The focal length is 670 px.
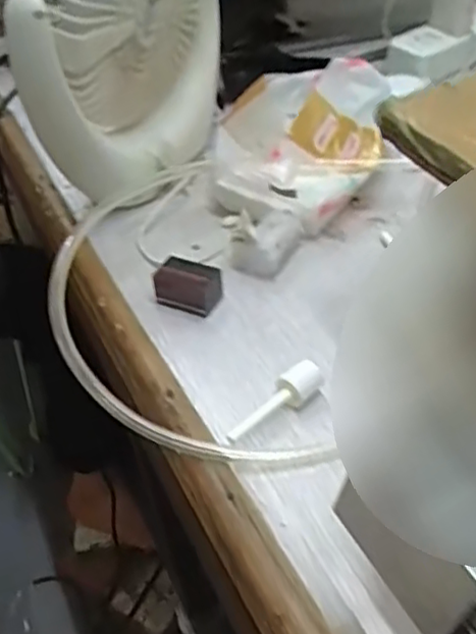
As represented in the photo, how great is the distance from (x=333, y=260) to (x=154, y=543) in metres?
0.681

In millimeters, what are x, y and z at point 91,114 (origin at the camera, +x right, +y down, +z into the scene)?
(-105, -144, 491)

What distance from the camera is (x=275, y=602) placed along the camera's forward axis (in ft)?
0.901

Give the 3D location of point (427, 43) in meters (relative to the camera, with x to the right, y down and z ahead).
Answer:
(0.177, -0.254, 0.642)

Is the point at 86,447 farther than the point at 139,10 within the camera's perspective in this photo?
Yes

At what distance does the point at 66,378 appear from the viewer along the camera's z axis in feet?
3.282

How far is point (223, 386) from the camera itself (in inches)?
15.36

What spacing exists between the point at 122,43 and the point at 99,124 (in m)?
0.070

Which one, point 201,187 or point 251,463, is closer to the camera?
point 251,463

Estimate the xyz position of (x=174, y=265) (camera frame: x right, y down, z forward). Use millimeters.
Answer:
(-40, -33, 433)

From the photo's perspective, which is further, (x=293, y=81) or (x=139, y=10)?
(x=293, y=81)

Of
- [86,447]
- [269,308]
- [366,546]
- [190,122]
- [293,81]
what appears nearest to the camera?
[366,546]

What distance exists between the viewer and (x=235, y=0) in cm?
72.5

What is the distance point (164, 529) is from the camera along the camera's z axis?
0.992 m

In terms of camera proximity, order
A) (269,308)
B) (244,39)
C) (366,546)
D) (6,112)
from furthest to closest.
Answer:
(244,39), (6,112), (269,308), (366,546)

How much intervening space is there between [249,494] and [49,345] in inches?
26.43

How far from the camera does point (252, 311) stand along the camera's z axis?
42.6 cm

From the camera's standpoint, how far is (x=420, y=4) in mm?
650

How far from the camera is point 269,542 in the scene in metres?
0.296

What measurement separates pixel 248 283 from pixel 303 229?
0.192ft

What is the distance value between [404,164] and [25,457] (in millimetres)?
933

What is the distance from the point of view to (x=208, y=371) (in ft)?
1.320

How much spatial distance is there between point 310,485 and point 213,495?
0.048 meters
